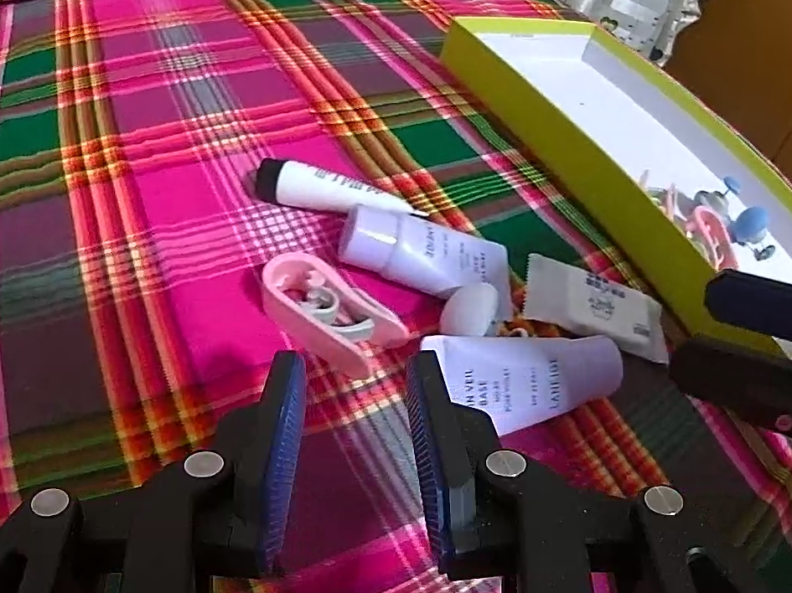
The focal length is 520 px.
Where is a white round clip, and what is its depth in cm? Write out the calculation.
Location: (472, 308)
Opposite edges: (443, 309), (498, 309)
Span in pixels = 498 - 443 = 55 px
Physical span ~ 1.8 cm
Depth = focal length * physical span / span in pixels = 520 * 1.8 / 55 = 17.0 cm
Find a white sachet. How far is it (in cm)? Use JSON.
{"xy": [596, 306], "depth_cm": 19.3}
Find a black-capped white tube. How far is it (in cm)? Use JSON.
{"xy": [319, 184], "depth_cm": 20.2}
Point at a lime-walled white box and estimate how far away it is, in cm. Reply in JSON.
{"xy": [566, 141], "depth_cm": 24.4}
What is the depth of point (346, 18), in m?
0.36
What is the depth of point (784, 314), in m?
0.12
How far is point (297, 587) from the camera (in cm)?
11.5
